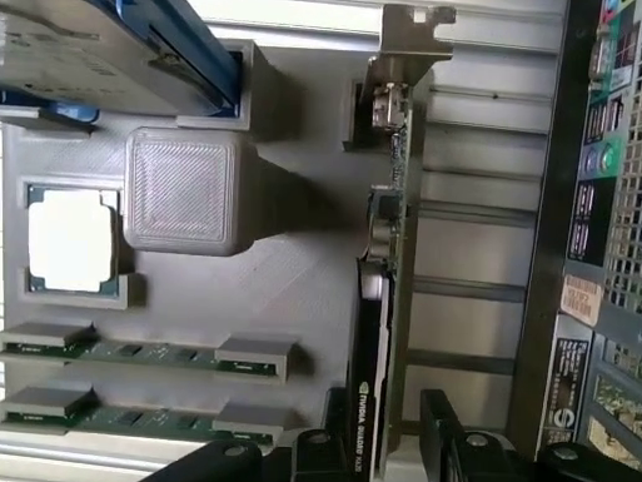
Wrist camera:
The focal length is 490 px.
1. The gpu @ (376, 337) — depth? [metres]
The depth is 0.178 m.
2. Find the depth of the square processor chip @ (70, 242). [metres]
Around 0.250 m.
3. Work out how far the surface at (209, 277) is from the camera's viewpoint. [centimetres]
The depth is 25.9 cm.
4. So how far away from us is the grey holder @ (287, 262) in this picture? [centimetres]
I'd say 25.5 cm.
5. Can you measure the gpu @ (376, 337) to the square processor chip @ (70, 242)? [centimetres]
Approximately 16.5 cm.
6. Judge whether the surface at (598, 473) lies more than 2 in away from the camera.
Yes
